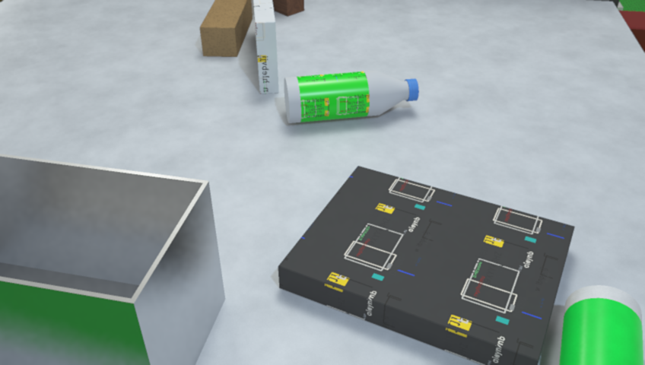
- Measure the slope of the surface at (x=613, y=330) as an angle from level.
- 3 deg.
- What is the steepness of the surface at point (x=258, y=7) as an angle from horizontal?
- 0 deg.
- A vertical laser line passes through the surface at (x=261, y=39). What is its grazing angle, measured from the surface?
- 0 deg.
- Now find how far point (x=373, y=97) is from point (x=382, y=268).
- 305 millimetres.
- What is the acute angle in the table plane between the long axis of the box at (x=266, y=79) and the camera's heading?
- 7 deg.
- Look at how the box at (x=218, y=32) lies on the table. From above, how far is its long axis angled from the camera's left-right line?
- 86 deg.
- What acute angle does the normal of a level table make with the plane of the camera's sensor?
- 37 deg.
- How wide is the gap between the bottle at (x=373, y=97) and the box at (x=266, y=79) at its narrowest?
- 48 millimetres.
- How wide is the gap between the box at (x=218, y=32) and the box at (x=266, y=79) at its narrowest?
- 14 millimetres.
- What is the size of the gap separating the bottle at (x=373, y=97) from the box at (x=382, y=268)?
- 132 millimetres.
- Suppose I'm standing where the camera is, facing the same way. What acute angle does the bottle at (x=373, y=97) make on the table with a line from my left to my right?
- 10 deg.
